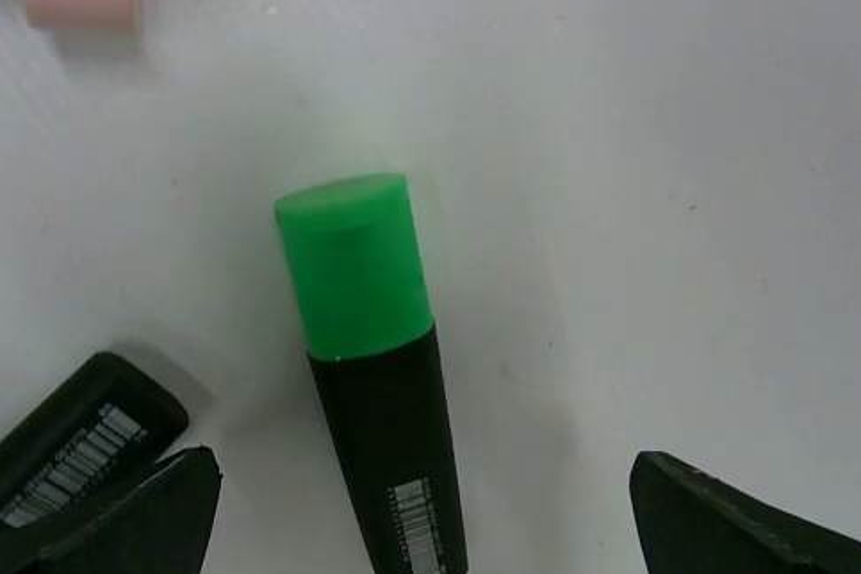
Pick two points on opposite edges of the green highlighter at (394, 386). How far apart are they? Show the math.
True size ≈ 2.6 cm
Endpoints: (322, 400), (443, 377)
Apparent size = √((443 − 322)² + (400 − 377)²) = 123 px
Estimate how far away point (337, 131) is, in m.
0.14
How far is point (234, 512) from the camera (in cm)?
16.7
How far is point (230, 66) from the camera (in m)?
0.13
